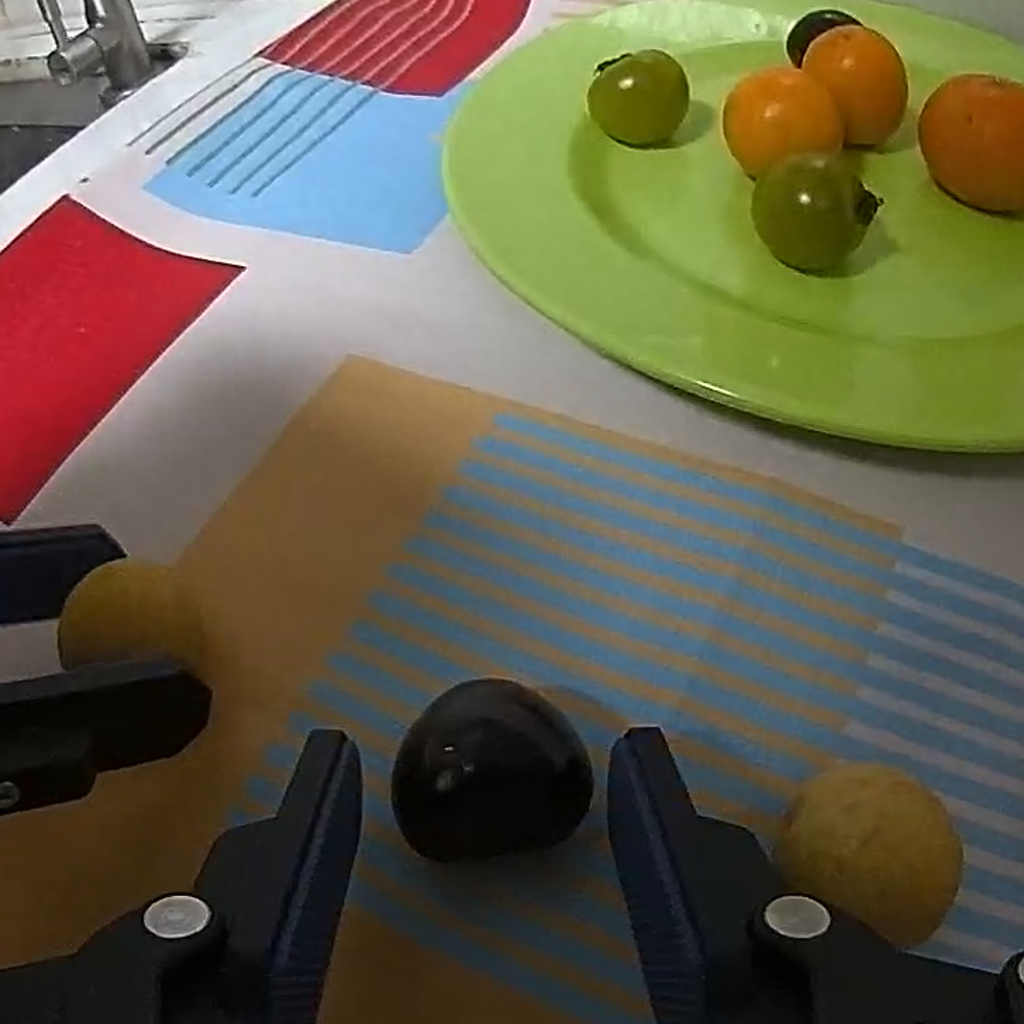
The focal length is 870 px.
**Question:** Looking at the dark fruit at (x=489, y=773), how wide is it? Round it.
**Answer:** 3cm

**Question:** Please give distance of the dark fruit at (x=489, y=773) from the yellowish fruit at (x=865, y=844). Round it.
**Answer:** 5cm

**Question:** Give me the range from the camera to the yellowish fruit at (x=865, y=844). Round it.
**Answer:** 10cm

